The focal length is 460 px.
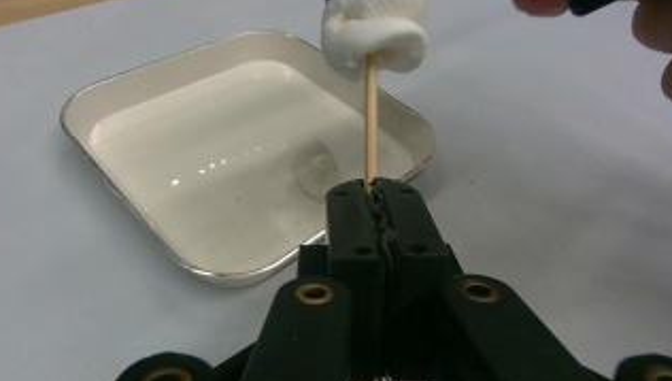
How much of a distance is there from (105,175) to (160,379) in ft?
0.55

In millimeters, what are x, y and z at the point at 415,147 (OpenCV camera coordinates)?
(43, -23, 254)

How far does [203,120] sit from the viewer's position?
25.9cm

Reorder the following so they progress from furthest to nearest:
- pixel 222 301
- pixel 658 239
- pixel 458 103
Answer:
1. pixel 458 103
2. pixel 658 239
3. pixel 222 301

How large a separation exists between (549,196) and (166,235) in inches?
7.75

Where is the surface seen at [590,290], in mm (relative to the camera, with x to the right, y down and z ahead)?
(115, 46, 210)

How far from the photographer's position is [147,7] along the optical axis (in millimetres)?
344

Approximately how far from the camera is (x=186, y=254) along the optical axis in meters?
0.20

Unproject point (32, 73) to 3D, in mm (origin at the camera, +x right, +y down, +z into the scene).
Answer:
(-183, -70, 274)

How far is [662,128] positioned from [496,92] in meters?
0.11

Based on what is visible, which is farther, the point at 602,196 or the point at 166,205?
the point at 602,196

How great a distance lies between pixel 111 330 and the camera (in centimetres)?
17.1

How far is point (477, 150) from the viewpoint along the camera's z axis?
0.887 ft

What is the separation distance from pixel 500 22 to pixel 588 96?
0.345 feet

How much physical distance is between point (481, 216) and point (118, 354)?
0.17 meters

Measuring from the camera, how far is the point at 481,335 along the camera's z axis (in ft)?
0.21

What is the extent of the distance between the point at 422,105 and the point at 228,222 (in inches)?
5.90

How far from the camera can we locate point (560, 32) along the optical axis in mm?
388

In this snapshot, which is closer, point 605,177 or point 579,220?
point 579,220

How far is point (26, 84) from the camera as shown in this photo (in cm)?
26.7

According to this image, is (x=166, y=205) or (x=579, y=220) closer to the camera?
(x=166, y=205)

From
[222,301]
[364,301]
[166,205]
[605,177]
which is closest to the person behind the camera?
[364,301]

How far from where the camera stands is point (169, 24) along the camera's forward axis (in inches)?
12.97
